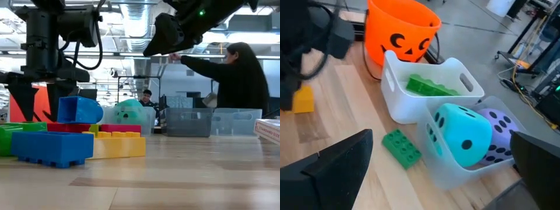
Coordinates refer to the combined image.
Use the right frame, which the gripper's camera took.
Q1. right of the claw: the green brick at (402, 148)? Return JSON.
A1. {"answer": false}

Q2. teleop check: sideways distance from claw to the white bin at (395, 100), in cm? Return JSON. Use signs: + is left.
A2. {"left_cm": 6.2}

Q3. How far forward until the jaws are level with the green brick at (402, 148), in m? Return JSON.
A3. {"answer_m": 0.167}

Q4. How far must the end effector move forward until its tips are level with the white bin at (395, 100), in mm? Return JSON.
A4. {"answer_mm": 222}

